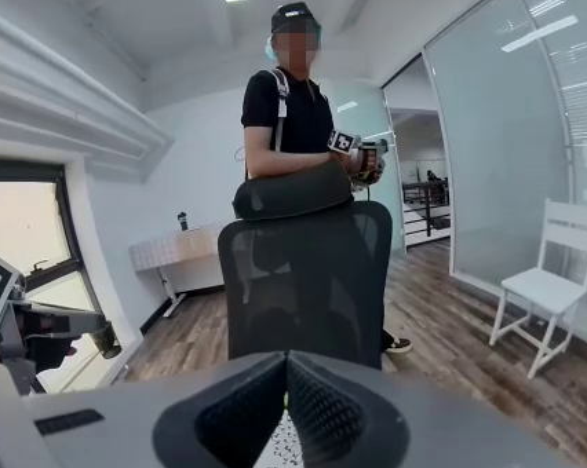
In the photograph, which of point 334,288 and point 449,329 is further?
point 449,329

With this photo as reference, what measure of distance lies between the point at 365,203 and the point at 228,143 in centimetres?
223.7

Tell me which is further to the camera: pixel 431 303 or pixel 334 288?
pixel 431 303

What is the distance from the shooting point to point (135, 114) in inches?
55.27

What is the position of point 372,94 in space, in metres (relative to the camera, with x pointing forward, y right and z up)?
(2.417, 1.043, 1.850)

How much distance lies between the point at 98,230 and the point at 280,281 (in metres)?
1.80

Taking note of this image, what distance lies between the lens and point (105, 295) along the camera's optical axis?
139.1 cm

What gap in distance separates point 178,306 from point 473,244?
322.7 centimetres

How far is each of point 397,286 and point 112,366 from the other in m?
2.62

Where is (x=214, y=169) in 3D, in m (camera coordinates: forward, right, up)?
(2.313, -0.920, 0.762)

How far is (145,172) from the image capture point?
2.19 m

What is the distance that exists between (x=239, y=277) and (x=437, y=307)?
1.65 meters

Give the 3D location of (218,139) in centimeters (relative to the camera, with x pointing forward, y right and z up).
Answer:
(228.8, -87.4, 112.7)

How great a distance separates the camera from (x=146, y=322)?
68.62 inches

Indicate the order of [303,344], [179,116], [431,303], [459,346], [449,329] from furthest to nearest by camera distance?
1. [179,116]
2. [431,303]
3. [449,329]
4. [459,346]
5. [303,344]

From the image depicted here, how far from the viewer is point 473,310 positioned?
1272mm

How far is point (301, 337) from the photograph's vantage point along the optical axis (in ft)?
1.69

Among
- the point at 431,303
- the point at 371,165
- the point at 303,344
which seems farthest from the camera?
the point at 431,303

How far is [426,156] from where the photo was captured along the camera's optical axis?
2489mm

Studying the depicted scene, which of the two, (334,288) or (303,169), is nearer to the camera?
(334,288)

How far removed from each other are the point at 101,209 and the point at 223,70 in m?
2.15

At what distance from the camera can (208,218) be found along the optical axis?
235.9 cm

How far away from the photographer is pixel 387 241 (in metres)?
0.50
